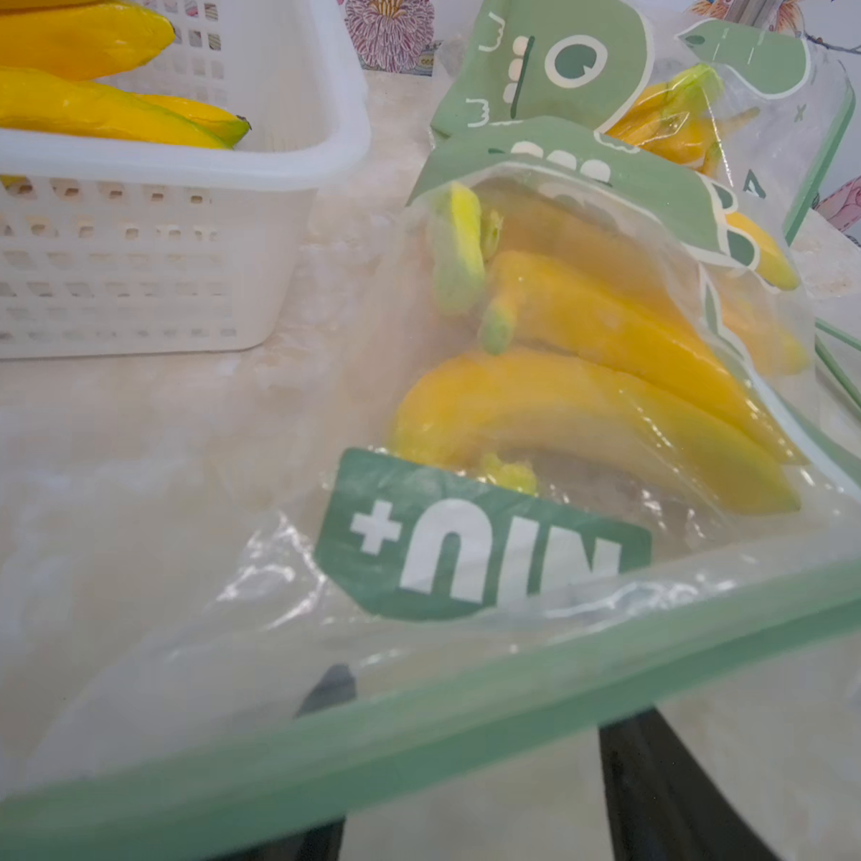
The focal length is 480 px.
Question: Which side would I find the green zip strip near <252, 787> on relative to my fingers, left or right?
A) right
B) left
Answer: B) left

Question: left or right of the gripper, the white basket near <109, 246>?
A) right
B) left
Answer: B) left

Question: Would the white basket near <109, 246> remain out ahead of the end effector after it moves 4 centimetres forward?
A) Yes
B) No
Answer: A) Yes

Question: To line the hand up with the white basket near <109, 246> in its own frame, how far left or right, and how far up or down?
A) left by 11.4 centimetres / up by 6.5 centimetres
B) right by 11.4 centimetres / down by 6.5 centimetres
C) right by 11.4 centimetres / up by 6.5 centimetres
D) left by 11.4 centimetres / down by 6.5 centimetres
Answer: A) left by 11.4 centimetres / up by 6.5 centimetres

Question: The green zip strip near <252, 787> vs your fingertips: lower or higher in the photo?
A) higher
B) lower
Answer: B) lower

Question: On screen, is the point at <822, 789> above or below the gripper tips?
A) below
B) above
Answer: A) below

